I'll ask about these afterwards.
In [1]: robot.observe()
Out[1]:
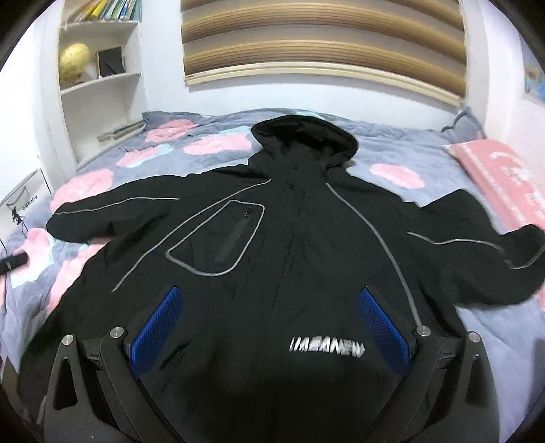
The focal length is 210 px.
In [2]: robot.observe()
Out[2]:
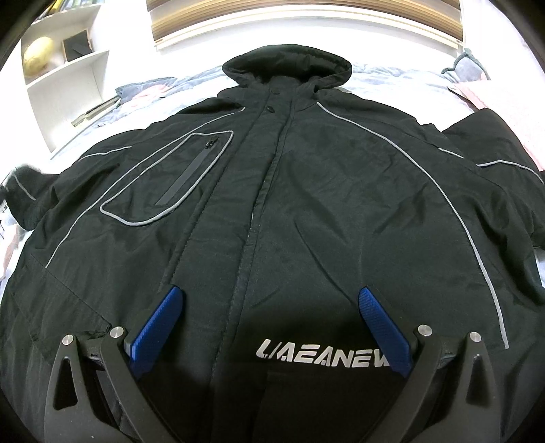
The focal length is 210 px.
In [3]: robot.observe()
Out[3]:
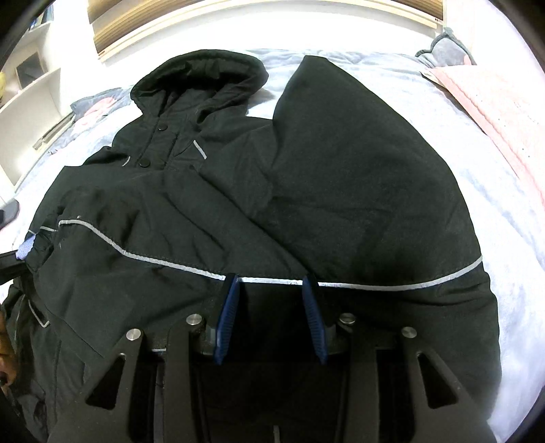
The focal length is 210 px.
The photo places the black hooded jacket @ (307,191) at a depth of 5.5 inches.
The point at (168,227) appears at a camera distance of 5.6 inches.
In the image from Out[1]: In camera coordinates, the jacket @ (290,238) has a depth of 11.8 inches.
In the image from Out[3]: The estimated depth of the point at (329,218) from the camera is 5.2 inches.
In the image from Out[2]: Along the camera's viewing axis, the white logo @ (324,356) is 3.2 inches out.
